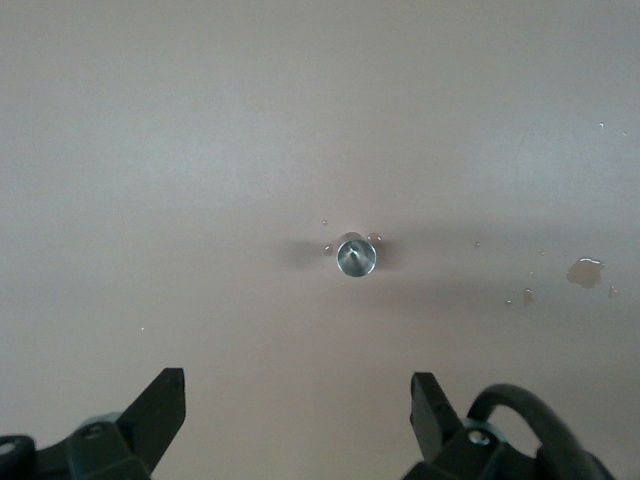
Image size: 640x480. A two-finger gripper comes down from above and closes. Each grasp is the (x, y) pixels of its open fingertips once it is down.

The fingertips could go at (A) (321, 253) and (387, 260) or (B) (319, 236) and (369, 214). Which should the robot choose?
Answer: A

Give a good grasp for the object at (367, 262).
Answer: [[329, 263], [380, 245]]

